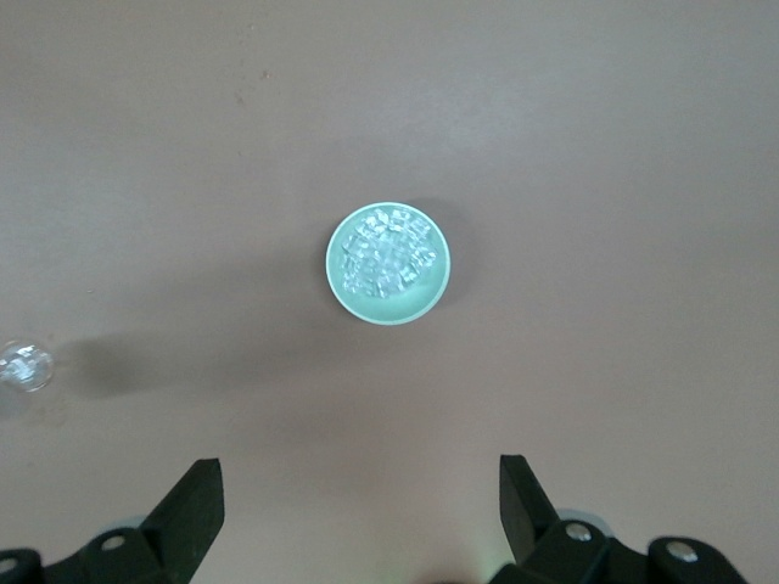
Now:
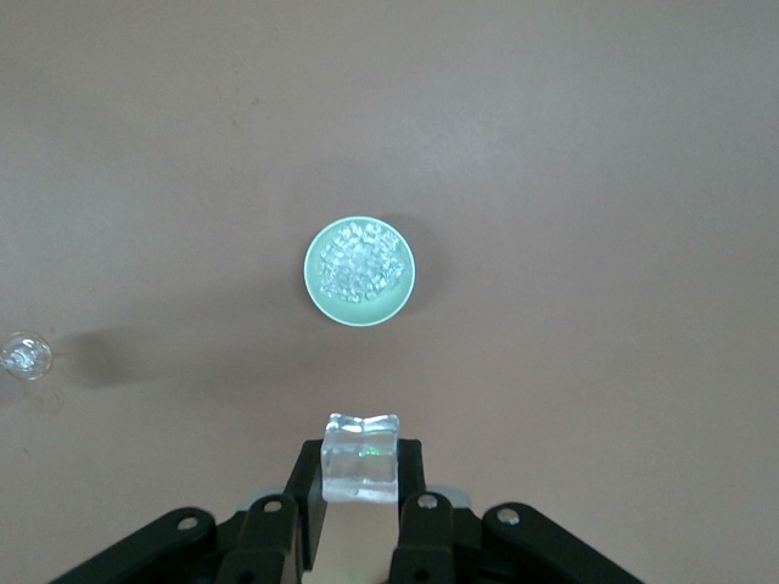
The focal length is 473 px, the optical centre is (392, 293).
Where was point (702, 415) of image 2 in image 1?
[760, 407]
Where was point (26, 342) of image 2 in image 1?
[23, 351]
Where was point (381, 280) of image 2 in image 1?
[410, 272]
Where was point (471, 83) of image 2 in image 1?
[507, 46]
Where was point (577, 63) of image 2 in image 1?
[627, 19]
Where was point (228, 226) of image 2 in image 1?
[238, 218]
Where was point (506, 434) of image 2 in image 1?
[547, 433]
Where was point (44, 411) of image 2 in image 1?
[48, 424]
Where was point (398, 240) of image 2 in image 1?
[430, 227]
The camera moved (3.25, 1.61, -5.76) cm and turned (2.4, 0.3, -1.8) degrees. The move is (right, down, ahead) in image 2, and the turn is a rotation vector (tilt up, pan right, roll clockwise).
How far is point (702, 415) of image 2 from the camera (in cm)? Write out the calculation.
Match in image 1: (760, 407)
Lens distortion: small
Corrected for the turn = (760, 407) rotated by (-2.4, -0.3, 1.8) degrees = (756, 439)
Parallax in x = 756 - 702 = 54 px
Pixels from centre = 756 - 392 = 364 px
Depth = (focal length * move right - pixels from centre * move ahead) / parallax = (473 * 3.25 - 364 * (-5.76)) / 54 = (1537.25 - (-2096.64)) / 54 = 3633.89 / 54 = 67.3 cm
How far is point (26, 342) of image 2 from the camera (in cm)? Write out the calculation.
Match in image 1: (23, 351)
Lens distortion: small
Corrected for the turn = (23, 351) rotated by (-2.4, -0.3, 1.8) degrees = (15, 360)
Parallax in y = 360 - 342 = 18 px
Pixels from centre = 360 - 293 = 67 px
Depth = (focal length * move down - pixels from centre * move ahead) / parallax = (473 * 1.61 - 67 * (-5.76)) / 18 = (761.53 - (-385.92)) / 18 = 1147.45 / 18 = 63.7 cm
